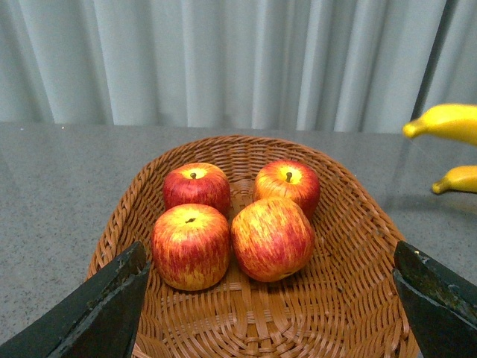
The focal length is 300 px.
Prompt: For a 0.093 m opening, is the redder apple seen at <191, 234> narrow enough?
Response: Yes

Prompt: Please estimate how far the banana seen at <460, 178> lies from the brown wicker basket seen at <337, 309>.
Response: 0.318 m

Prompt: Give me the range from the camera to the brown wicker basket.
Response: 0.241 m

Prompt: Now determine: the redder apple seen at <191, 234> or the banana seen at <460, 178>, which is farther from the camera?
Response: The banana

